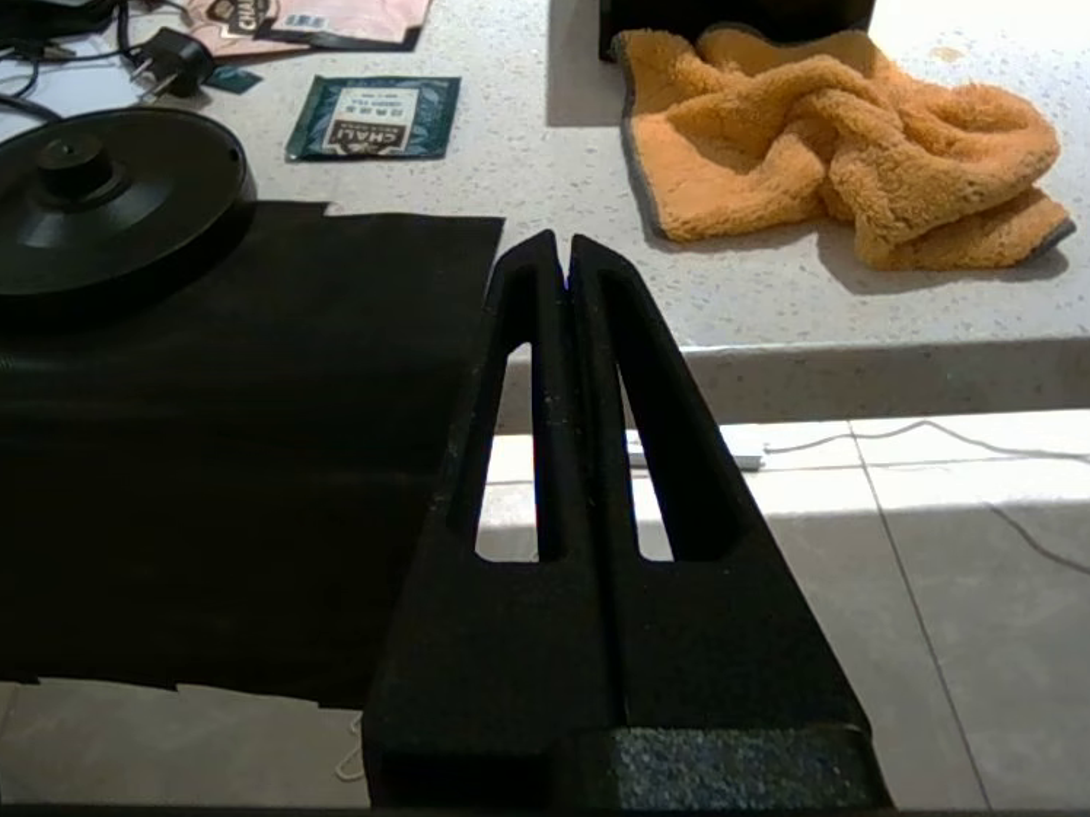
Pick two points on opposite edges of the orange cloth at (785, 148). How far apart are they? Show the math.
True size: about 16.3 cm
Opposite edges: (630, 144), (1057, 155)
Apparent size = sqrt((1057 - 630)^2 + (155 - 144)^2) = 427 px
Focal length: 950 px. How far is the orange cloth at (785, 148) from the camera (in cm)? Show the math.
Distance from the camera = focal length * true size / apparent size = 950 * 16.3 / 427 = 36.3 cm
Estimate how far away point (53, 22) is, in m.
0.53
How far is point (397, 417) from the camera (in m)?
0.34
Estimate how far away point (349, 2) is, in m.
0.55
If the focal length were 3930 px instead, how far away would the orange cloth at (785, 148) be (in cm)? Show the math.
Distance from the camera = focal length * true size / apparent size = 3930 * 16.3 / 427 = 150.0 cm
